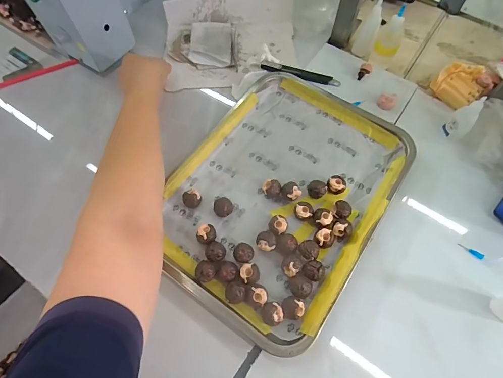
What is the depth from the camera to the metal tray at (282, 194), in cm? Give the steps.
Edge pixels: (336, 95), (214, 316)
Real span across the view ≈ 34.3 cm
Span in the image = √((336 - 214)² + (316 - 95)²) = 252 px
Focal length ≈ 300 px
Distance = focal length × real span / span in the image = 300 × 34.3 / 252 = 40.8 cm
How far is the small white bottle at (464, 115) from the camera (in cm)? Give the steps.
Edge pixels: (483, 96), (448, 137)
Real span across the view ≈ 7.7 cm
Span in the image = √((483 - 448)² + (137 - 96)²) = 54 px
Distance = focal length × real span / span in the image = 300 × 7.7 / 54 = 42.8 cm
